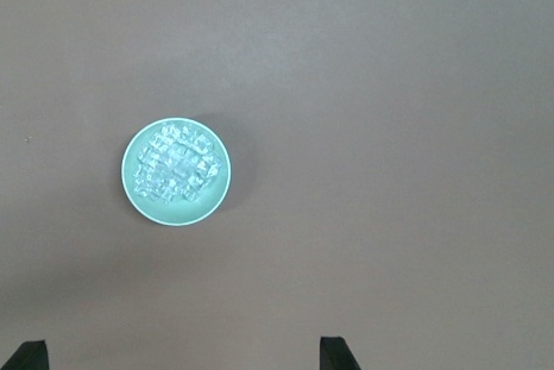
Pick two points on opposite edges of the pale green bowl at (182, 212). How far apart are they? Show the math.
Real size ≈ 13.4 cm
Opposite edges: (121, 171), (230, 171)
Apparent size = 230 − 121 = 109 px
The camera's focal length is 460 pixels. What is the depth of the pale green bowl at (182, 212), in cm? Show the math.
Distance from the camera = focal length × real size / apparent size = 460 × 13.4 / 109 = 56.6 cm
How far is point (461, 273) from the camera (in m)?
0.661
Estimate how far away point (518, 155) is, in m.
0.637
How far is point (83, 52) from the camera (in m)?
0.586
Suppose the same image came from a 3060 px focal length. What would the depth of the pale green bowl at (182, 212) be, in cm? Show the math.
Distance from the camera = focal length × real size / apparent size = 3060 × 13.4 / 109 = 376.2 cm
